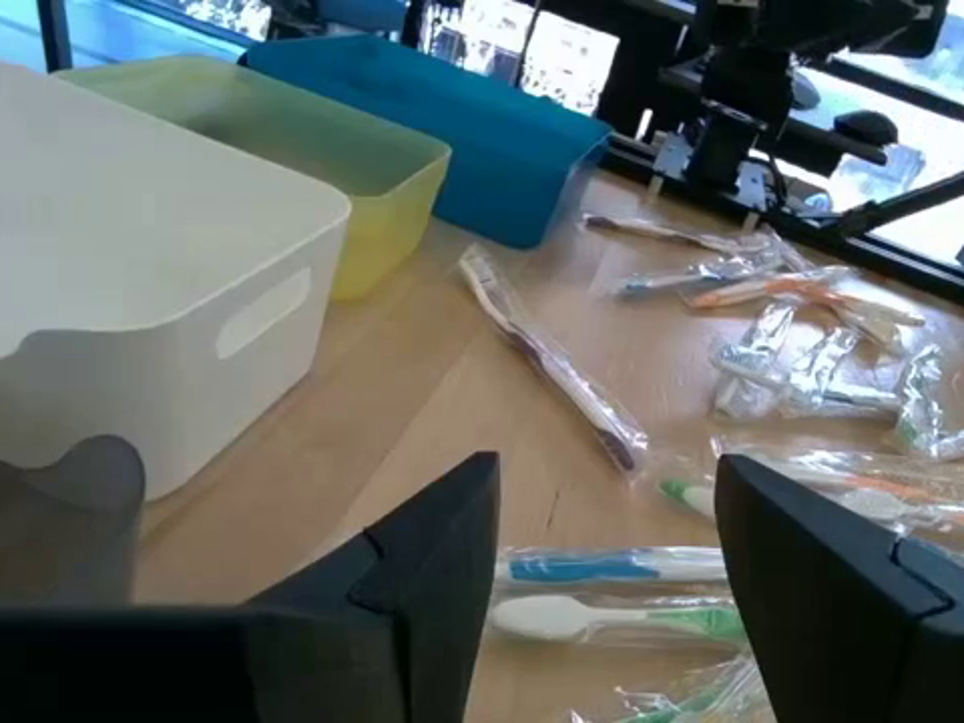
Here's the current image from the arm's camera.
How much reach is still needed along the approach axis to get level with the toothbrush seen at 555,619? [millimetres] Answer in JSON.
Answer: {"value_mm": 82}
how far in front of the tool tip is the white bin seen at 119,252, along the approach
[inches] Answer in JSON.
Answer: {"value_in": 9.0}
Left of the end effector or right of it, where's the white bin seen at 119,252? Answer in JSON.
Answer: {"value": "left"}
